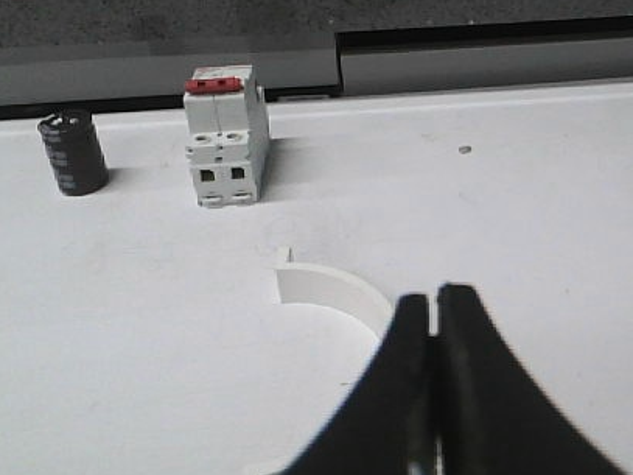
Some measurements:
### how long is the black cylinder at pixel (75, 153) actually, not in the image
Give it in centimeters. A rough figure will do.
5 cm.

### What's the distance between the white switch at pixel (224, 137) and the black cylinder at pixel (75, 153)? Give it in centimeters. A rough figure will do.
10 cm.

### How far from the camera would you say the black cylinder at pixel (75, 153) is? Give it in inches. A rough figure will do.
18 in.

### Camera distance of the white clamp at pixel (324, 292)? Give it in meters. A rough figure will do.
0.38 m.

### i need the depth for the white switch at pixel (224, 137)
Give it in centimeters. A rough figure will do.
45 cm.

